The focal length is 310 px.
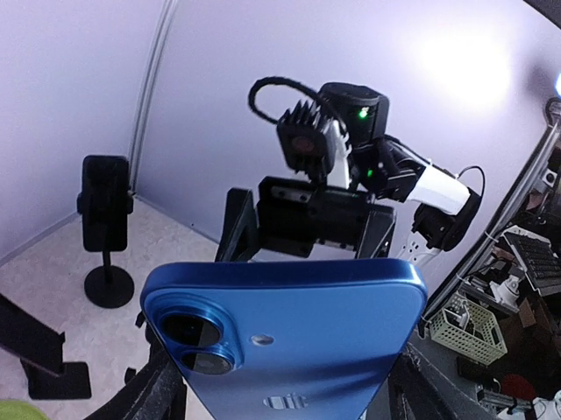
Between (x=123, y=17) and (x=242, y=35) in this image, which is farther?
(x=242, y=35)

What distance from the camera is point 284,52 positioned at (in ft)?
2.21

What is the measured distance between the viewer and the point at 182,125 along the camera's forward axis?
0.82 metres

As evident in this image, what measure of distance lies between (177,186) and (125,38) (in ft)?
1.53

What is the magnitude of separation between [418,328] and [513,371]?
208.2cm

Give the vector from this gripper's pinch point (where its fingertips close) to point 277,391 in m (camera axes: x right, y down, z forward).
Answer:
(-0.003, 0.010, -0.002)

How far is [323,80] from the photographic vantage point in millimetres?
677

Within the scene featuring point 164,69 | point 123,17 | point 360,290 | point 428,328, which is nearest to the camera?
point 360,290

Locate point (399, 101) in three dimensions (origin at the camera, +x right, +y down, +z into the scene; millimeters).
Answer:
(271, -251, 649)

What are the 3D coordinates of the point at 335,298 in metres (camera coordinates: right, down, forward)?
(0.012, 0.020, 0.068)

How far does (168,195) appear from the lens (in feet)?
3.06

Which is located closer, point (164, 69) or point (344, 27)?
point (344, 27)

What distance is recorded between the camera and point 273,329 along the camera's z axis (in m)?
0.07

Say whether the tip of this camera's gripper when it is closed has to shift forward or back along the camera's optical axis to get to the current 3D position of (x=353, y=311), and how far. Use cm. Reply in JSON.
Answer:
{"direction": "back", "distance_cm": 2.4}

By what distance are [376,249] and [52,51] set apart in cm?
65.8

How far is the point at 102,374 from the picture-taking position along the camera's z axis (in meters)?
0.43

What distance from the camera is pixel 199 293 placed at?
0.218ft

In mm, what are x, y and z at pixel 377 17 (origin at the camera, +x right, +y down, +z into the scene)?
(216, -437, 582)

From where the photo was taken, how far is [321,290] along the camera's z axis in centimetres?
6.6

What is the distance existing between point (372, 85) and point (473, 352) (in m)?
0.84

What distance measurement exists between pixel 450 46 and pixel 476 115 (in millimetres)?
172

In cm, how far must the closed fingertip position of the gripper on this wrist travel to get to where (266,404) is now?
2.2

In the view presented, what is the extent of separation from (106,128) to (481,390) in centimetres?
128.5

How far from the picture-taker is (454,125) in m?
0.63

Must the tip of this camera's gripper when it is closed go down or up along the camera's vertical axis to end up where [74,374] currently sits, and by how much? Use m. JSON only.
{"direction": "down", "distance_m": 0.227}

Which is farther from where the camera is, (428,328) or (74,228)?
(428,328)

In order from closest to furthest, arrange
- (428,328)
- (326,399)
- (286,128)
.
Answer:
(326,399) < (286,128) < (428,328)
